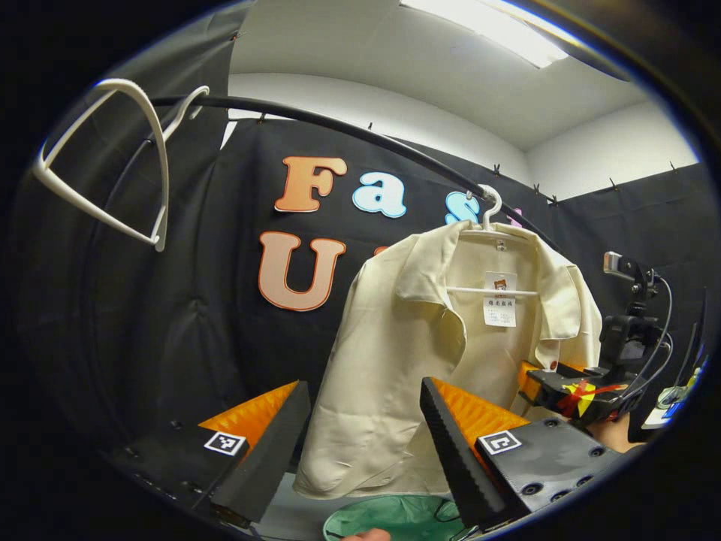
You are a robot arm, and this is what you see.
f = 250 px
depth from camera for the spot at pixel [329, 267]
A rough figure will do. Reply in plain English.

The z-distance from the camera to the spot at pixel [329, 267] is 36 in.

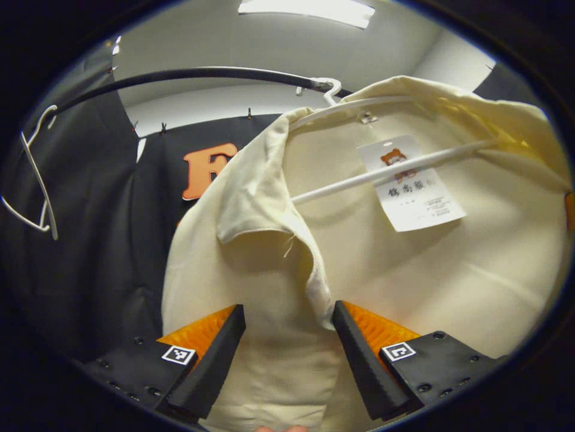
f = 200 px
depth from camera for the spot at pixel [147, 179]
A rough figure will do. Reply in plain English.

The z-distance from the camera to the spot at pixel [147, 179] is 33 in.

